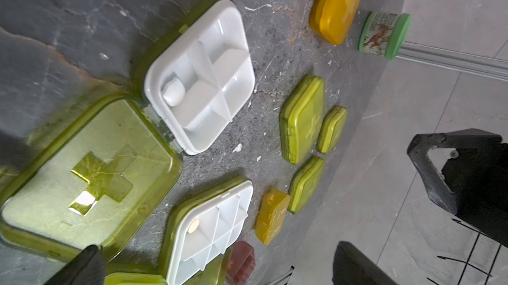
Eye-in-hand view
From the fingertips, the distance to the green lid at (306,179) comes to 32 cm.
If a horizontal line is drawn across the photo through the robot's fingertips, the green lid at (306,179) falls above it.
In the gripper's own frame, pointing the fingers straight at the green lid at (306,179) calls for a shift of 14 cm to the right and 16 cm down.
